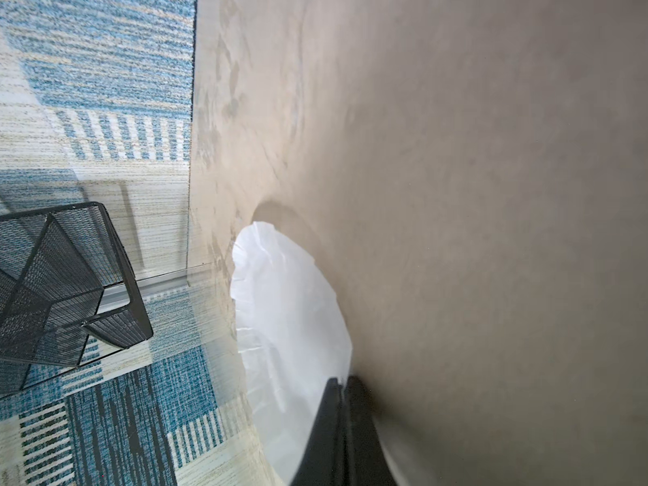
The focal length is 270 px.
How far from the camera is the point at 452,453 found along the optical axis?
2.67 inches

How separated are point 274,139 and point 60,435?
763 mm

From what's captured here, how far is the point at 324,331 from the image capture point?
110 millimetres

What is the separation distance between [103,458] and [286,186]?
0.749 m

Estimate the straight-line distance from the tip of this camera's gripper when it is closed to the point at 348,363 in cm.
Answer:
1.1

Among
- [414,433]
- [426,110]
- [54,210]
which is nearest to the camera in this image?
[426,110]

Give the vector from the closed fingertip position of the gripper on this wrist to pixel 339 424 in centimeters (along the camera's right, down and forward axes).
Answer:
(-0.3, -0.5, -2.2)

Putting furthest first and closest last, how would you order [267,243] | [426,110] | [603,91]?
1. [267,243]
2. [426,110]
3. [603,91]

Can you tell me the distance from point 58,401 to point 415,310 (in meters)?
0.797

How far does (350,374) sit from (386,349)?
0.090 feet

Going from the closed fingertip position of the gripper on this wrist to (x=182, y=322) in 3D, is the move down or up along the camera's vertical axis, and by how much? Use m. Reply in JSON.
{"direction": "down", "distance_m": 0.134}

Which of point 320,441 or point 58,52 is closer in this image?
point 320,441

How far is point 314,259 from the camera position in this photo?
0.356 ft

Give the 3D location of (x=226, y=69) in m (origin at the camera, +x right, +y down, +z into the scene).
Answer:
(-0.052, -0.088, 0.152)

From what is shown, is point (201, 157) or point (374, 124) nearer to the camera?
point (374, 124)

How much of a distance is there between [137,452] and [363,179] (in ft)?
2.547

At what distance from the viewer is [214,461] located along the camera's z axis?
640 millimetres

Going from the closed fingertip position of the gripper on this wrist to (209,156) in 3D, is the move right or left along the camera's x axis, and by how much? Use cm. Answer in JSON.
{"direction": "left", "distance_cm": 9.6}

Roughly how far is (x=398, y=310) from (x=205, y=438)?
754mm

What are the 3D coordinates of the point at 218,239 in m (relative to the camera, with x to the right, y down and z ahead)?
(-0.092, -0.003, 0.251)

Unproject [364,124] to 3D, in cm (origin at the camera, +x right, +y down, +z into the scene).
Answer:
(1.1, -3.0, 7.2)

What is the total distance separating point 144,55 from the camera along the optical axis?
23.1 cm

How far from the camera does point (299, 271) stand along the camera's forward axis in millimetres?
119

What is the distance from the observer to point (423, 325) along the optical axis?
0.068 m

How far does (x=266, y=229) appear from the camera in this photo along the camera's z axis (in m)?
0.139

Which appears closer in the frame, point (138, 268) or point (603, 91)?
point (603, 91)

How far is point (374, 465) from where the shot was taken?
0.060m
